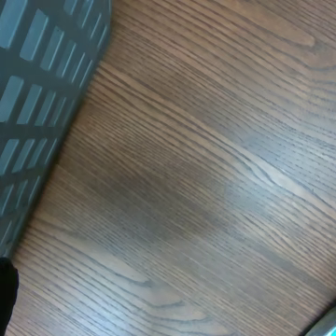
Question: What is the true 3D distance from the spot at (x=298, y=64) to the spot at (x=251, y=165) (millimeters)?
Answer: Roughly 105 mm.

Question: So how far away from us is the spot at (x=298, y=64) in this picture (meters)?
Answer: It's 0.281 m away.

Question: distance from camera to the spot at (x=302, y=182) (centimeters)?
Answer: Roughly 28.6 cm.

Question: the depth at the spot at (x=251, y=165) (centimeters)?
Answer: I'd estimate 29.0 cm.

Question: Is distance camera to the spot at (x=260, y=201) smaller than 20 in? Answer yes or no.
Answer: yes

